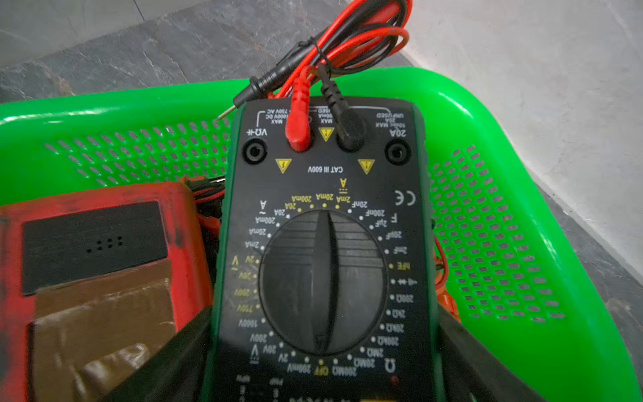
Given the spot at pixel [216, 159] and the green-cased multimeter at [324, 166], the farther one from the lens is the spot at pixel [216, 159].
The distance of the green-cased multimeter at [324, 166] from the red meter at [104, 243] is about 11.1 cm.
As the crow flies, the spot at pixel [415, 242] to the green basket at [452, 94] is 15.9 cm.
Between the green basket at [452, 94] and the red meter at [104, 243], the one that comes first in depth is the red meter.
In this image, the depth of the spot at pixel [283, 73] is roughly 10.9 cm.
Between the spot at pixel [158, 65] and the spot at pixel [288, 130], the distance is 27.6 cm.
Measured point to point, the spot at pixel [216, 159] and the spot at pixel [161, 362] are 14.0 cm apart.
